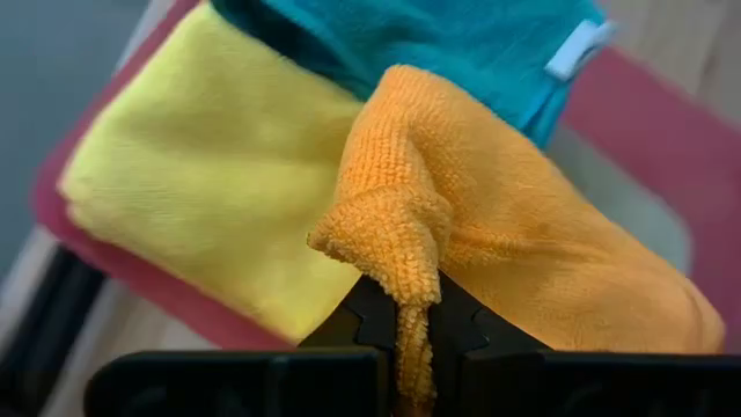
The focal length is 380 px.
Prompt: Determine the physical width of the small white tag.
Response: about 0.013 meters

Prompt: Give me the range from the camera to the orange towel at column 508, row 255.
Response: about 0.128 meters

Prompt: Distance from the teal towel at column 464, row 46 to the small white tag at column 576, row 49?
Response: about 0.046 meters

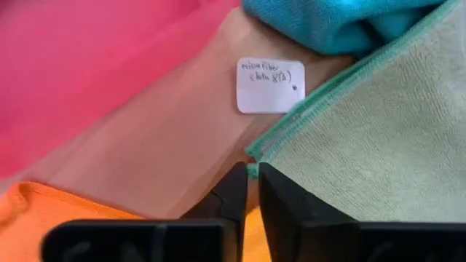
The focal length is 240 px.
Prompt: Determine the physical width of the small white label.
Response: about 0.050 meters

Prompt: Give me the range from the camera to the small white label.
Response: about 0.166 meters

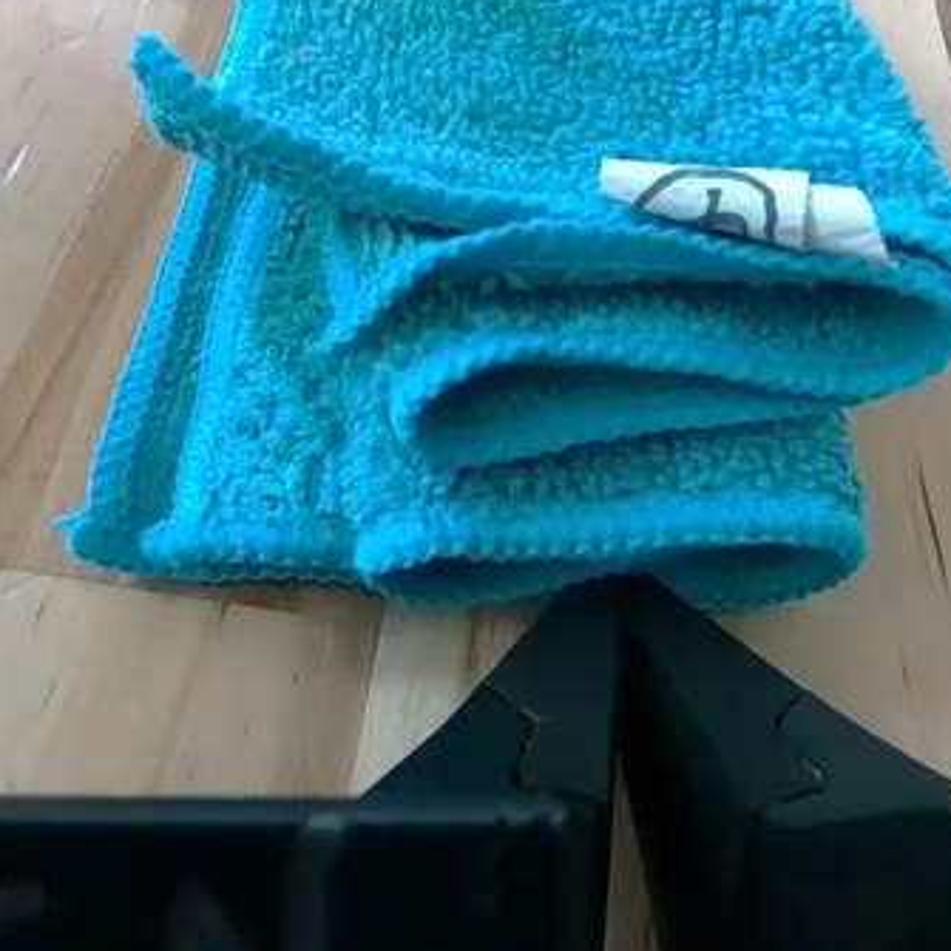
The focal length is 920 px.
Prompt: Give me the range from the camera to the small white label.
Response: about 0.083 meters

